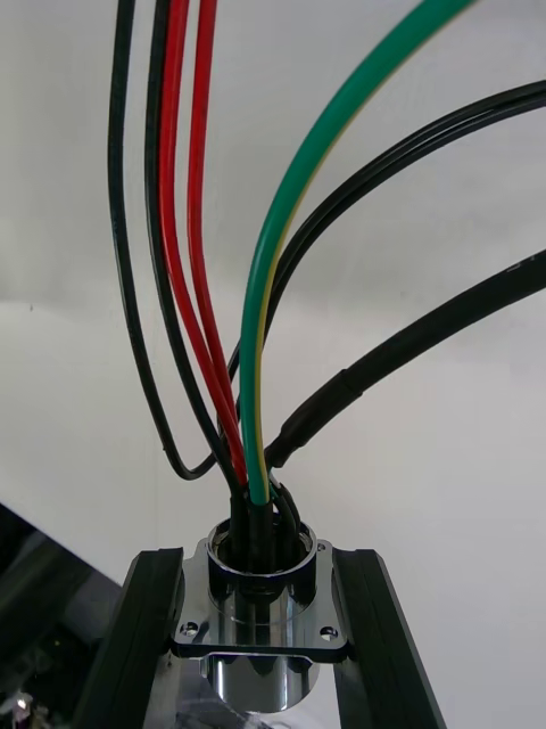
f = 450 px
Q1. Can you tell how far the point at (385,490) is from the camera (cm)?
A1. 19.8 cm

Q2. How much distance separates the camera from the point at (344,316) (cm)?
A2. 17.5 cm

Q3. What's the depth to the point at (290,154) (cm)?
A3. 16.0 cm

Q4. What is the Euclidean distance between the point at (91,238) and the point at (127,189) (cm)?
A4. 3.5 cm

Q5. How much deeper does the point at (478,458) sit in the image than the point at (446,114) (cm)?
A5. 3.9 cm

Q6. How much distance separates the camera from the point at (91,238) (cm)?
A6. 22.0 cm

